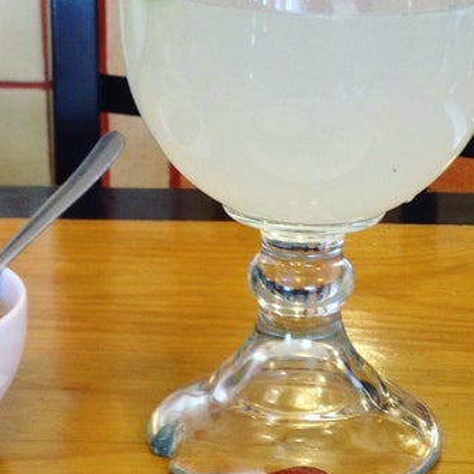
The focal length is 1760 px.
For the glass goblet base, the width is 3.7 inches.
